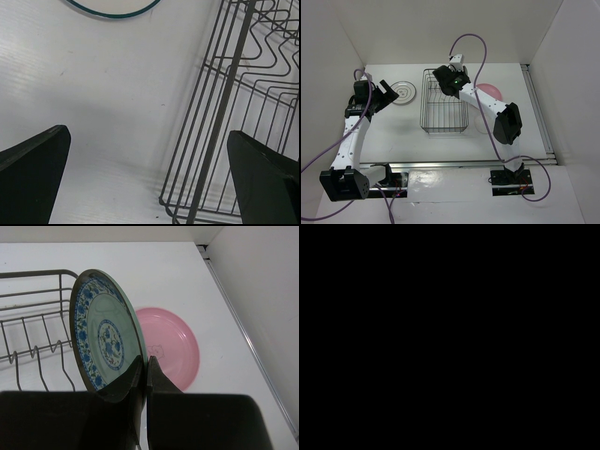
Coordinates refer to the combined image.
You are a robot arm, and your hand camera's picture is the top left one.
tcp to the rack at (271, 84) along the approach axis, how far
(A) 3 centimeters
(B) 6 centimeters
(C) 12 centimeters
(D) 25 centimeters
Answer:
D
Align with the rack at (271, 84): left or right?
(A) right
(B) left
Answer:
A
